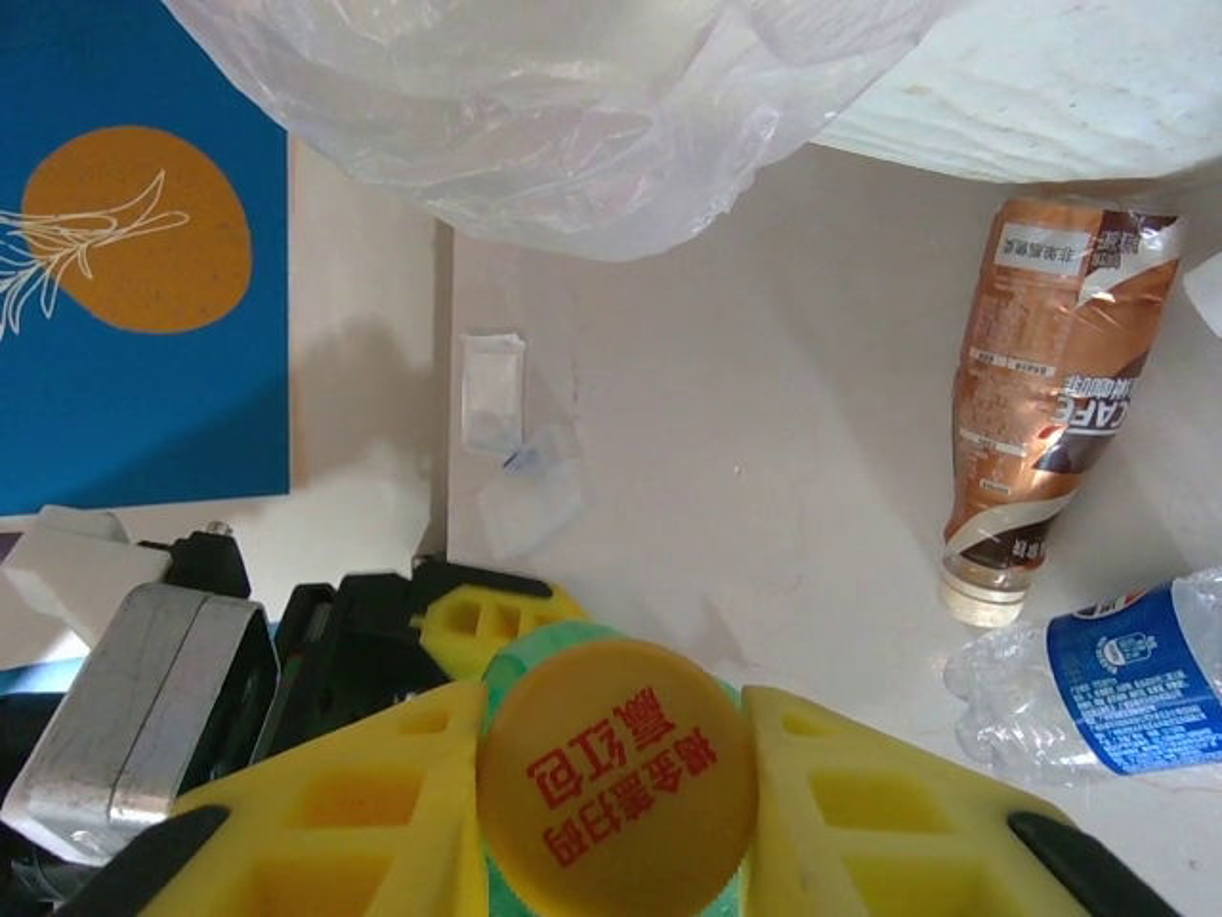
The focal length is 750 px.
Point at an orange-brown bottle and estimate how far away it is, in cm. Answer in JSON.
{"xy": [1075, 276], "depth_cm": 24.0}
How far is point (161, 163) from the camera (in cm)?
59.9
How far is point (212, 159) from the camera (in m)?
0.621
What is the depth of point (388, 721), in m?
0.080
